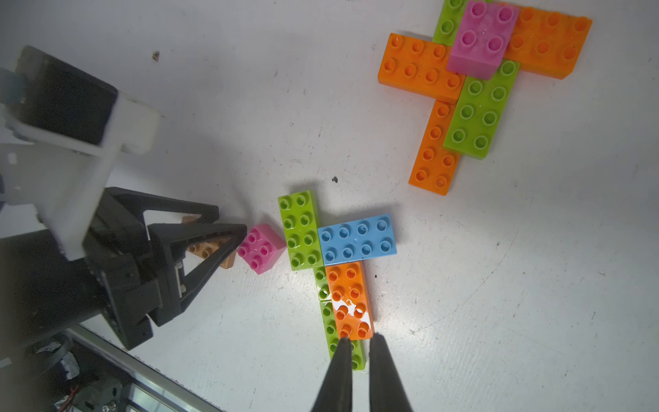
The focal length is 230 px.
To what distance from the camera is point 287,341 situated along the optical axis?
22.7cm

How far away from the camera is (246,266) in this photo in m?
0.233

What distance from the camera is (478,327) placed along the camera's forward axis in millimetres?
189

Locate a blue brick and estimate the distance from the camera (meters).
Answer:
[356,239], 0.190 meters

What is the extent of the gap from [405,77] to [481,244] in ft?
0.444

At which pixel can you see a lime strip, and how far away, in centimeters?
(327, 319), 20.9 centimeters

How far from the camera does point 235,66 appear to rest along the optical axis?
0.214 metres

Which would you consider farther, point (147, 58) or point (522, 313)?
point (147, 58)

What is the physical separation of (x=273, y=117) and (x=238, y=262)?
138mm

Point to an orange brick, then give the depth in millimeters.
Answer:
(350, 299), 196 millimeters

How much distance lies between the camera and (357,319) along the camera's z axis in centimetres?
19.5

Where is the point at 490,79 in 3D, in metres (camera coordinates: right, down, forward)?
(0.110, -0.087, 0.165)

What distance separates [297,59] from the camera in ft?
0.662

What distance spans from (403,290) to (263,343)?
0.149 meters

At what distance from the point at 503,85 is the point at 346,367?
19.6 centimetres

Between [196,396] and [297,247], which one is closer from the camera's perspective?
[297,247]

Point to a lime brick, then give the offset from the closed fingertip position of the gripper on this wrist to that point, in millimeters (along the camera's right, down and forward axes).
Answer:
[299, 232], offset (-37, -33, 109)

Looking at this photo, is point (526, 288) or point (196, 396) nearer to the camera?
point (526, 288)

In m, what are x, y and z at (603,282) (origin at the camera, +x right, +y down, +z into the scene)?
(0.195, 0.049, 0.167)

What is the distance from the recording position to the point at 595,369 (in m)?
0.172

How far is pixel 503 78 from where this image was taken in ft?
0.534
